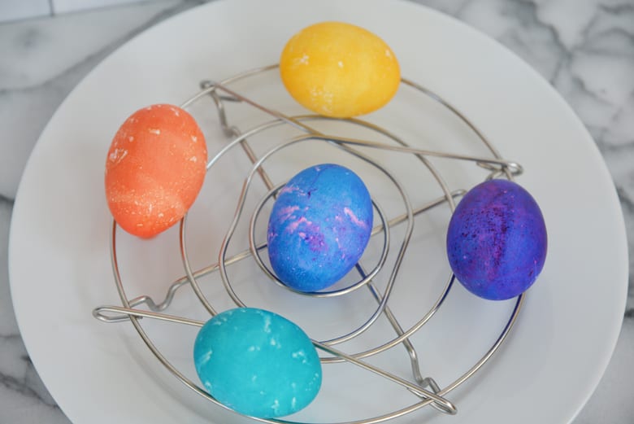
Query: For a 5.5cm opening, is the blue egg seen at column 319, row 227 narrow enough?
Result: Yes
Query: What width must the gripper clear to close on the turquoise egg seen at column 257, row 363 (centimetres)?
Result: 4.1cm
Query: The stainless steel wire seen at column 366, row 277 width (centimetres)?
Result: 18.6cm
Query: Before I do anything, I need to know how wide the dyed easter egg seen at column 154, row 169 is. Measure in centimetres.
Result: 4.3cm
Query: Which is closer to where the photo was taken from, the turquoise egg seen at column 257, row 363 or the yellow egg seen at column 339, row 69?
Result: The turquoise egg
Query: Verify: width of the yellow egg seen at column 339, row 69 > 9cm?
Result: No
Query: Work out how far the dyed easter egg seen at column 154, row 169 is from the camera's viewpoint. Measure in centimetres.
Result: 45.3cm
